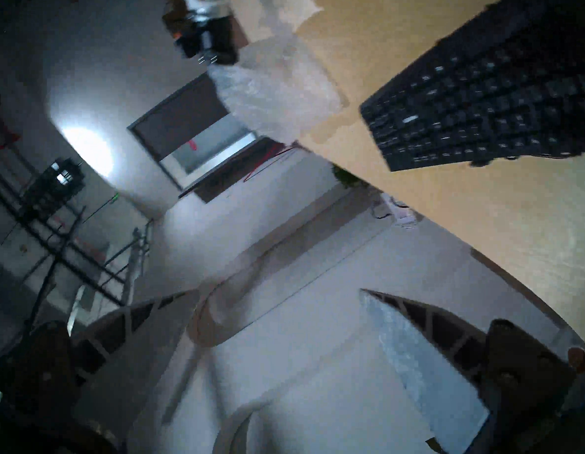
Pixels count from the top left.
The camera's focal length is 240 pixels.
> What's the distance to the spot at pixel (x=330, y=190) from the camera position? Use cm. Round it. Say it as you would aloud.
two hundred forty-seven centimetres
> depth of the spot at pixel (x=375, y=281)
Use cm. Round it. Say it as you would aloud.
one hundred sixty-two centimetres
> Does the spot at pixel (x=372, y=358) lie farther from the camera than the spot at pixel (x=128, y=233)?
no
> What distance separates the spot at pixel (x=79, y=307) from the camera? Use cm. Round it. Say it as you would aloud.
three hundred eighty-three centimetres
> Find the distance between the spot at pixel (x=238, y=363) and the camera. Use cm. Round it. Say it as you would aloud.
one hundred sixty-two centimetres
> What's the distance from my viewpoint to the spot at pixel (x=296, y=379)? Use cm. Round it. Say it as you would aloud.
one hundred forty-seven centimetres
